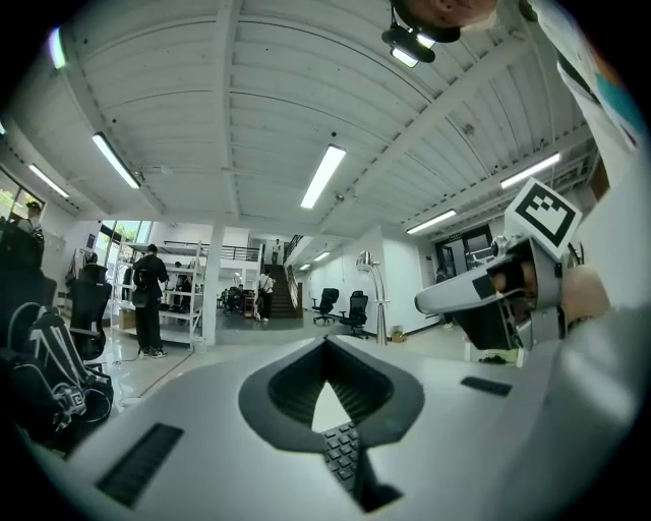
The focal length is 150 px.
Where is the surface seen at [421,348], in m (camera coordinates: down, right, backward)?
(1.700, 1.851, -2.468)

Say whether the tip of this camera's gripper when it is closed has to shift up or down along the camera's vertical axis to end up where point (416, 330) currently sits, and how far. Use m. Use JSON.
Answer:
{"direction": "down", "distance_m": 1.817}

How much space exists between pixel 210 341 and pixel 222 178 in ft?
9.823

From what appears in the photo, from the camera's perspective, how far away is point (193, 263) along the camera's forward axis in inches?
93.14

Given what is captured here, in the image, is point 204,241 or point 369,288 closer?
point 369,288

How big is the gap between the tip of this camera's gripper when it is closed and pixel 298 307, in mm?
5169

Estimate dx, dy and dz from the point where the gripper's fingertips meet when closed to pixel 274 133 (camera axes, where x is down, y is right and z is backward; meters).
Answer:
(-1.590, -0.632, -1.393)

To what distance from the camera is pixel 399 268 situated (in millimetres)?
3736

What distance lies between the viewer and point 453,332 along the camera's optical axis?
10.009 feet

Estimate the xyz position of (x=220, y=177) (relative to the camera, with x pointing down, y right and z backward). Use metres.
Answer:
(-1.361, -1.722, -2.051)

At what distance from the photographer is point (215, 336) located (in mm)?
2560

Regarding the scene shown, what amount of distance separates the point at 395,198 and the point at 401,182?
495mm

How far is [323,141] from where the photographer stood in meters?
1.677

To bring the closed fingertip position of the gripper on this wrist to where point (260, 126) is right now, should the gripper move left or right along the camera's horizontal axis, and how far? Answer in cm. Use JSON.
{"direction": "left", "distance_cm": 76.2}

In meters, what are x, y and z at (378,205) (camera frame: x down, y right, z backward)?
(-1.197, 1.137, -3.105)

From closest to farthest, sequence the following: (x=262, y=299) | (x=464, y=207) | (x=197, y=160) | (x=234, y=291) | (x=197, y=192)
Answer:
1. (x=197, y=160)
2. (x=197, y=192)
3. (x=464, y=207)
4. (x=262, y=299)
5. (x=234, y=291)

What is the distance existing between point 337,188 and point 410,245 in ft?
9.352

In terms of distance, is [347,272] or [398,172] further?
[347,272]

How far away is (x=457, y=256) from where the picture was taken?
4.337 meters

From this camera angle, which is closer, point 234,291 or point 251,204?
point 251,204

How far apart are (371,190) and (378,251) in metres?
1.614

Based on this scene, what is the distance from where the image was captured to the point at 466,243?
3984 mm

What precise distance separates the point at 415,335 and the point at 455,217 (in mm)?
3258

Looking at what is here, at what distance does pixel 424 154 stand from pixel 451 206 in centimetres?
165.2

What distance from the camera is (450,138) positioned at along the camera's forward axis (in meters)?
1.427

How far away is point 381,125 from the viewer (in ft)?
4.660

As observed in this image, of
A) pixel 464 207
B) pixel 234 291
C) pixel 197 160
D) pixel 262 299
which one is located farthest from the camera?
pixel 234 291
